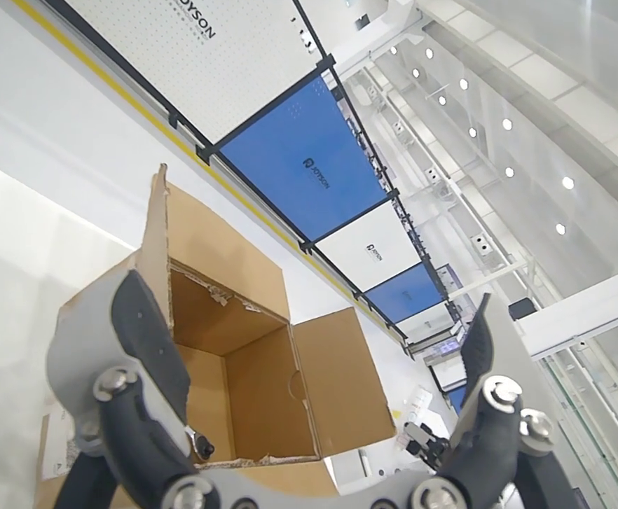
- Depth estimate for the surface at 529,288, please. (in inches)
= 245.4
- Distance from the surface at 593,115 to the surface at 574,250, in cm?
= 243.7
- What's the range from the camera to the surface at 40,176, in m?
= 1.304
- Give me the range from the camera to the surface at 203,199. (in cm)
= 240.3
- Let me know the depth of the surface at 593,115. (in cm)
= 445.1
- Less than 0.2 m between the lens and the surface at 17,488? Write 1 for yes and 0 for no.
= 0
